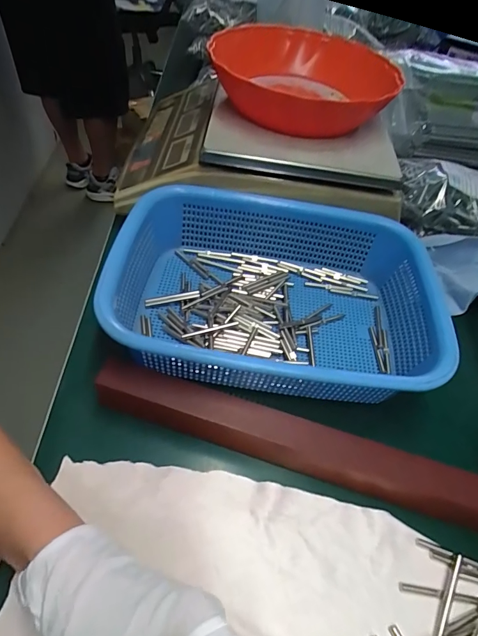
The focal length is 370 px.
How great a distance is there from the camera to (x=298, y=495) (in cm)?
27.9

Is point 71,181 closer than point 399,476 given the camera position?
No

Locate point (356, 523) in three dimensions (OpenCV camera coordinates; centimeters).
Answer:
(8.5, 15.1, 27.2)

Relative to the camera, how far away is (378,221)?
386mm

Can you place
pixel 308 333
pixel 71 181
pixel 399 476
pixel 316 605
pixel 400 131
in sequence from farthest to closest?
pixel 71 181 → pixel 400 131 → pixel 308 333 → pixel 399 476 → pixel 316 605

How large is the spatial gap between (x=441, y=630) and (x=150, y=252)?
38.2 centimetres

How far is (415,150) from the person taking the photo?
52.0 centimetres

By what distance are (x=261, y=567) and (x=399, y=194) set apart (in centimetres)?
36.0

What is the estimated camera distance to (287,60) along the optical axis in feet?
1.609

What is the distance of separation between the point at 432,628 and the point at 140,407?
24.2 cm

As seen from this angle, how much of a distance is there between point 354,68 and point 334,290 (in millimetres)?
267

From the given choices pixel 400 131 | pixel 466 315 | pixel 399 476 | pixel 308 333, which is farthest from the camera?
pixel 400 131

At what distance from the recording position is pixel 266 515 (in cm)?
26.7

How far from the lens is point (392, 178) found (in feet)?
1.250

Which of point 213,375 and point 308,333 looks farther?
point 308,333

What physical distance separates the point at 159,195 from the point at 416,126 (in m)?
0.363

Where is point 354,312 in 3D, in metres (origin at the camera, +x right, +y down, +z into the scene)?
(0.122, -0.006, 0.398)

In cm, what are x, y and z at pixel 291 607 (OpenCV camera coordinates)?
(3.4, 18.6, 23.7)

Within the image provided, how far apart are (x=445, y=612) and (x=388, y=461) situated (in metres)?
0.096

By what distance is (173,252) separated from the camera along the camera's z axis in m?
0.424

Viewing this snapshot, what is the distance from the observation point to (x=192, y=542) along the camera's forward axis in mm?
252

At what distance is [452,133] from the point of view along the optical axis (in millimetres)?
498

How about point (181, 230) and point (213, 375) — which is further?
point (181, 230)
